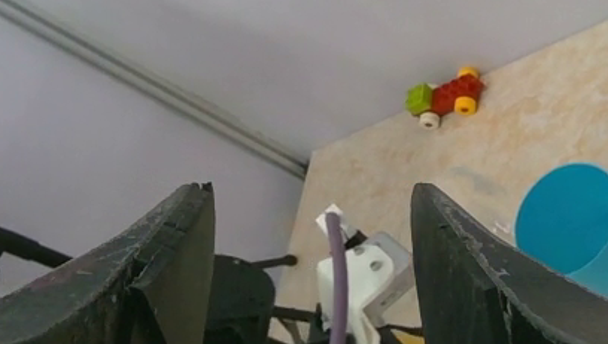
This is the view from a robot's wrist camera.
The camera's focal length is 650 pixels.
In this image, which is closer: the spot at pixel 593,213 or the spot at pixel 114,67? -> spot at pixel 593,213
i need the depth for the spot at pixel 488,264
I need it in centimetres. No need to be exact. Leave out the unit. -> 10
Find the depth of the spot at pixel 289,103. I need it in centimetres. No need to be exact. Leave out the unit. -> 102
